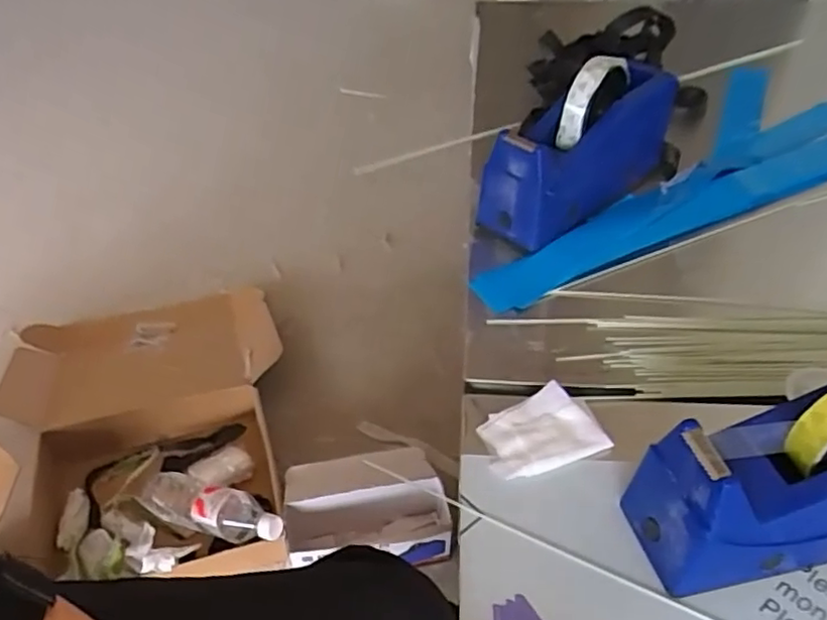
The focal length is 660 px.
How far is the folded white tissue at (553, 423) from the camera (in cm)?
46.4
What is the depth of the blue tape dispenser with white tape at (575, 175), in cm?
60.7
